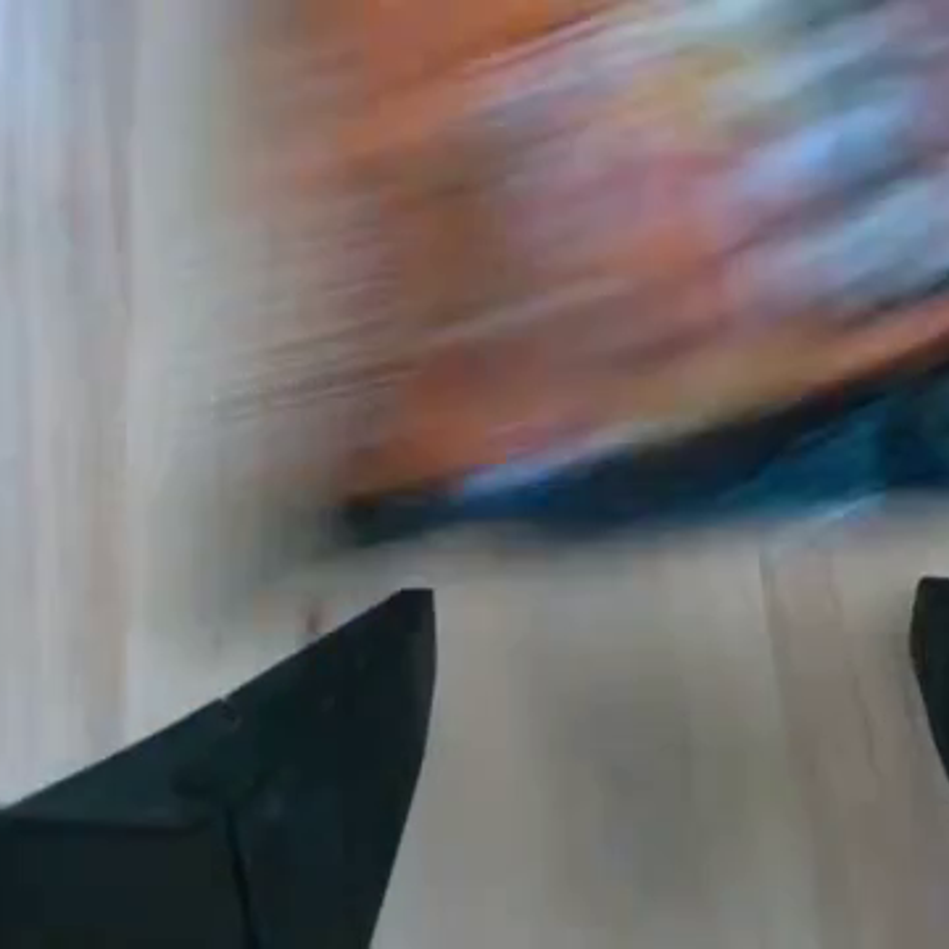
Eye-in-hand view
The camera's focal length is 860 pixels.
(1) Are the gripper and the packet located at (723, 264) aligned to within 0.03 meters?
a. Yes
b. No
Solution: b.
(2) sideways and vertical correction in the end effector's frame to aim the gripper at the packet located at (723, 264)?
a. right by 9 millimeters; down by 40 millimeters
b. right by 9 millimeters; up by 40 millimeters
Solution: b.
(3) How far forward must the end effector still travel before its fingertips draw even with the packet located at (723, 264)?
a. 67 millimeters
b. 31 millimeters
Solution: b.
